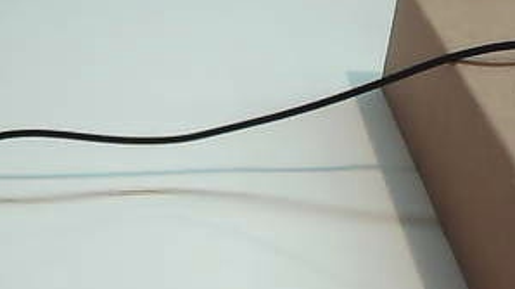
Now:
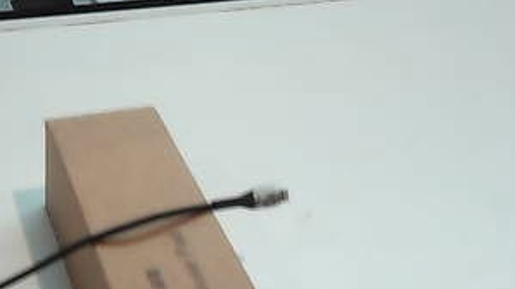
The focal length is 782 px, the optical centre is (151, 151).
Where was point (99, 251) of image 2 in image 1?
[459, 67]
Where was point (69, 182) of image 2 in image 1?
[424, 20]
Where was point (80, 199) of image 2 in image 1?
[437, 30]
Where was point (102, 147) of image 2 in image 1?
out of view
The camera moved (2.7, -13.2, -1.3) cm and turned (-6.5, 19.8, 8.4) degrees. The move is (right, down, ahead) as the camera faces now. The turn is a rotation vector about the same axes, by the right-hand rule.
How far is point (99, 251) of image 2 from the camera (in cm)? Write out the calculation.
In image 1: (459, 67)
Lens distortion: small
With the camera's turn undone = (459, 67) rotated by (6.5, -19.8, -8.4) degrees = (157, -39)
Parallax in y = -39 - 251 = -290 px
Pixels from centre = -39 - 151 = -190 px
Depth = (focal length × move down - pixels from centre × move ahead) / parallax = (782 × (-13.2) - (-190) × (-1.3)) / (-290) = (-10322.4 - 247) / (-290) = -10569.4 / (-290) = 36.4 cm
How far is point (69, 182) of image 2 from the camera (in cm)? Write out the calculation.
In image 1: (424, 20)
Lens distortion: small
With the camera's turn undone = (424, 20) rotated by (6.5, -19.8, -8.4) degrees = (120, -83)
Parallax in y = -83 - 182 = -265 px
Pixels from centre = -83 - 151 = -234 px
Depth = (focal length × move down - pixels from centre × move ahead) / parallax = (782 × (-13.2) - (-234) × (-1.3)) / (-265) = (-10322.4 - 304.2) / (-265) = -10626.6 / (-265) = 40.1 cm
